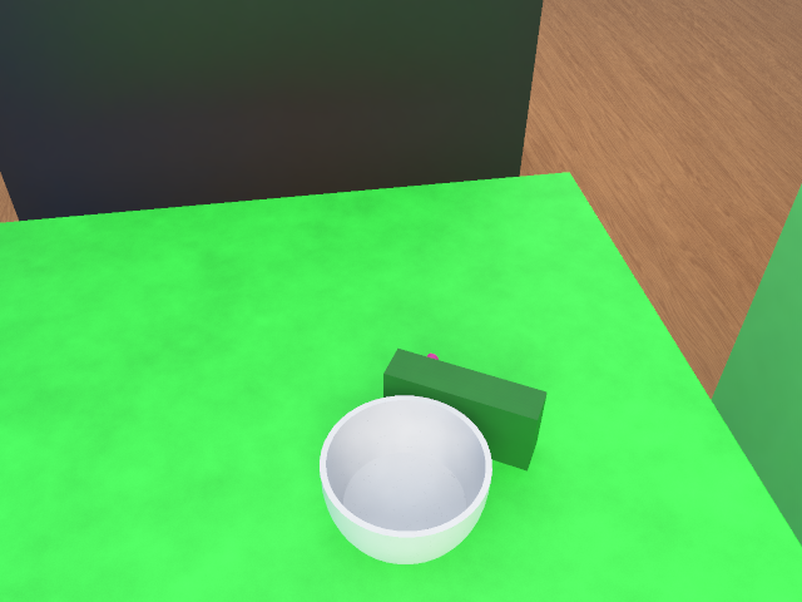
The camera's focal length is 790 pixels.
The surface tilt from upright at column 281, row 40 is 0 degrees.
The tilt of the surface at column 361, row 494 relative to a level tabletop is 0 degrees.
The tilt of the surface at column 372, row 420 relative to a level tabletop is 86 degrees.
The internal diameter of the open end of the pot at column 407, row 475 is 10.4 centimeters.
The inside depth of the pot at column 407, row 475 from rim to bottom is 4.8 centimeters.
